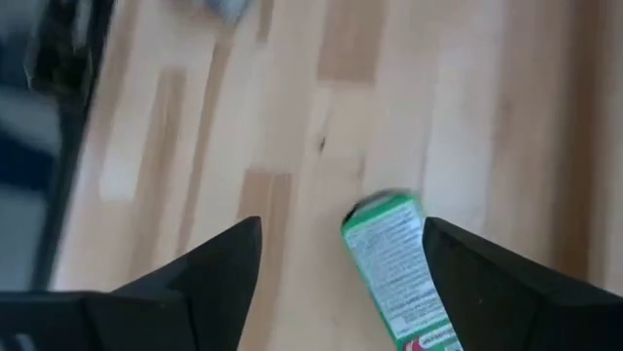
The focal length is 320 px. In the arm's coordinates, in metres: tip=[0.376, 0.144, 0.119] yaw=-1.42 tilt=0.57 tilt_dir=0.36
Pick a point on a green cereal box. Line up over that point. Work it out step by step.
Green cereal box: pixel (384, 222)
Spot straight below the gripper: (347, 233)
Offset right in the picture ≈ 0.017 m
Offset up in the picture ≈ 0.006 m
Picture right, in the arm's axes = (cos(yaw), sin(yaw)) = (cos(-1.42), sin(-1.42)) = (0.150, -0.989)
Picture up, in the arm's axes = (-sin(yaw), cos(yaw)) = (0.989, 0.150)
Move = offset right × picture right + offset up × picture up = 0.017 × (0.150, -0.989) + 0.006 × (0.989, 0.150) = (0.008, -0.016) m
Goal = tip + move = (0.376, 0.144) + (0.008, -0.016) = (0.384, 0.128) m
Length of the move = √(0.008² + (-0.016)²) = 0.018 m
Lined up to begin with (within 0.02 m)? 0.018 < 0.02, so yes
